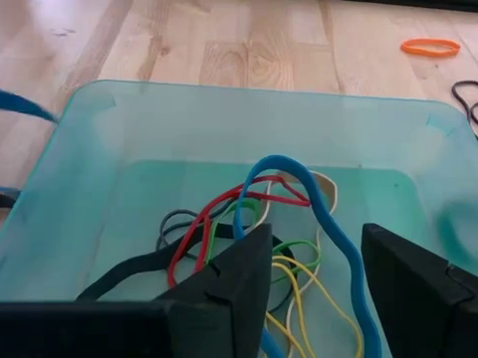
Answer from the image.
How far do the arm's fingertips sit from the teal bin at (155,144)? 176 millimeters
